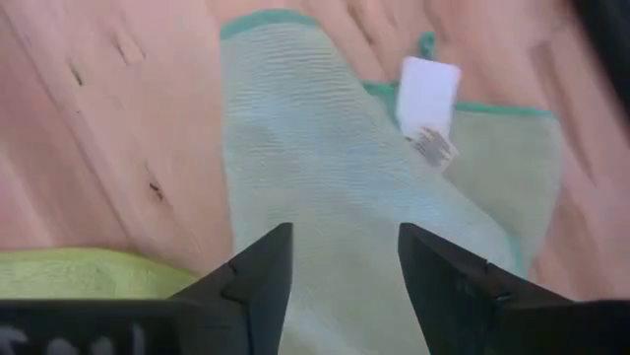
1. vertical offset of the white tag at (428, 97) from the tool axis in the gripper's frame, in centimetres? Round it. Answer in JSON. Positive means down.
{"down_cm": -3}
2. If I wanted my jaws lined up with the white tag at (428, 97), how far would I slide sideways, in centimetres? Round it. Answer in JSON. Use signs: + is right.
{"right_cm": 6}
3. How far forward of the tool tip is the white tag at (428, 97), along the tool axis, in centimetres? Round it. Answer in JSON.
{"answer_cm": 10}
